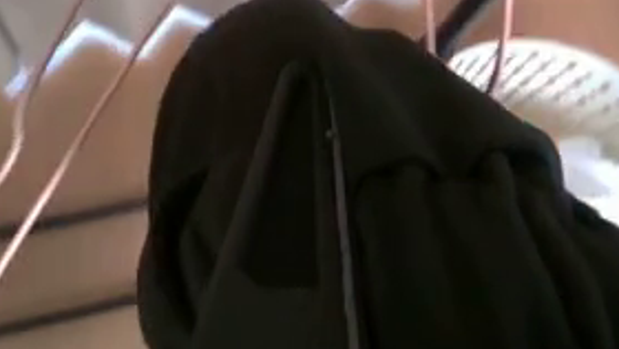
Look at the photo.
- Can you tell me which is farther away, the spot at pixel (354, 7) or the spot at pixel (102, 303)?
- the spot at pixel (354, 7)
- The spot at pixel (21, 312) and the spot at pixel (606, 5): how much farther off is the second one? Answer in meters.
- 0.37 m
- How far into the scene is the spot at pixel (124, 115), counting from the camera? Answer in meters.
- 1.36 m
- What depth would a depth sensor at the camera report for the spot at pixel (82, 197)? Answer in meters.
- 1.31 m
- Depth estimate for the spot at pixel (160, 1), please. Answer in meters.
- 1.26 m
